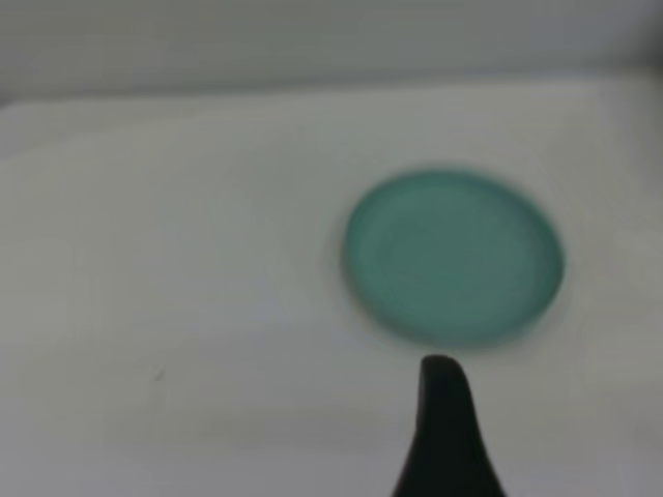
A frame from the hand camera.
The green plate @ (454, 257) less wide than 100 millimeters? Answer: no
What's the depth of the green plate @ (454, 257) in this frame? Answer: 588 millimeters
